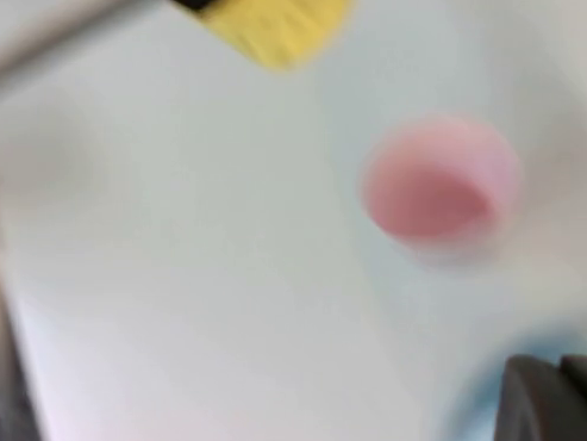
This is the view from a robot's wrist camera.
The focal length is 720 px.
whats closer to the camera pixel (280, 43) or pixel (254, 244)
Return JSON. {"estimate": "pixel (280, 43)"}
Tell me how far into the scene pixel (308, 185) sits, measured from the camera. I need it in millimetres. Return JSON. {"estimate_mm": 488}
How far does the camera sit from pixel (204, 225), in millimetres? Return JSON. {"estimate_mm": 498}
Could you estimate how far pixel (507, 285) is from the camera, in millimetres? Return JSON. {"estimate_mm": 432}
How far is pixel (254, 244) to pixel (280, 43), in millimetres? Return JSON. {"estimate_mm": 174}
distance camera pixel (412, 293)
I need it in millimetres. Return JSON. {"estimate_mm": 443}
